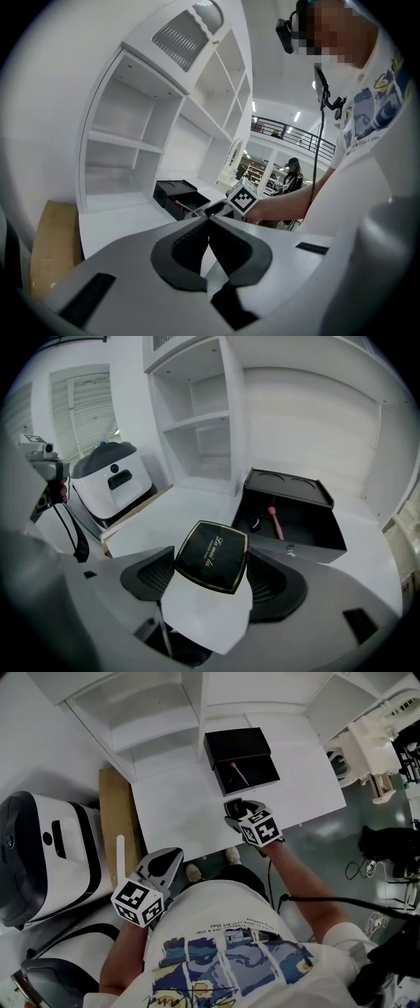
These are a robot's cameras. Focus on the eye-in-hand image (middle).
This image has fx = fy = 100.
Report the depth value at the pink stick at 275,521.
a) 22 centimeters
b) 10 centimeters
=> a
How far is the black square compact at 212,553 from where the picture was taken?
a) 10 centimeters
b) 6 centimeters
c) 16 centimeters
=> a
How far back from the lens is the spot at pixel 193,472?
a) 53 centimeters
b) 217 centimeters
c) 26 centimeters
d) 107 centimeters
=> a
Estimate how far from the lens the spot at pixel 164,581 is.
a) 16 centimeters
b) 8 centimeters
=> b
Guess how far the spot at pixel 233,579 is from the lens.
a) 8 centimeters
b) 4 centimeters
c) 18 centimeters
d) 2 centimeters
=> a
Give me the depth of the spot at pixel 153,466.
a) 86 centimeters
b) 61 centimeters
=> a
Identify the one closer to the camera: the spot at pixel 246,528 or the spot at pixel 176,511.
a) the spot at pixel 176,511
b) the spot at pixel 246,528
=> b
